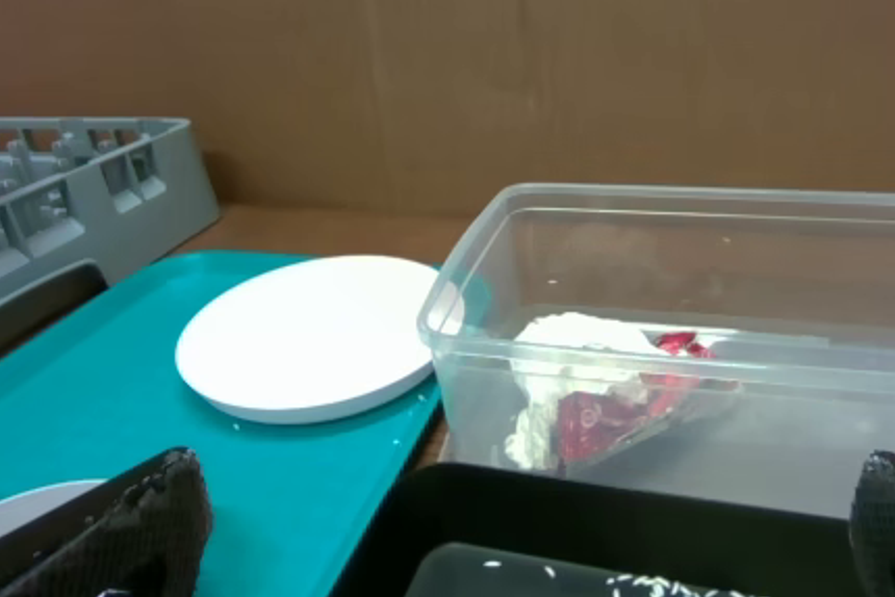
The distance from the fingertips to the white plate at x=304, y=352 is 385 mm.
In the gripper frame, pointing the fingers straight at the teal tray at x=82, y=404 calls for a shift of 280 mm left and 197 mm down.
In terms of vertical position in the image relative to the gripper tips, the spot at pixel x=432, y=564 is further down.
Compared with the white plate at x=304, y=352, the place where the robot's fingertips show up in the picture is lower.
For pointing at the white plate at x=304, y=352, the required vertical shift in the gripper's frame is down.
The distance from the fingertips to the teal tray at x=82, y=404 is 432 mm.
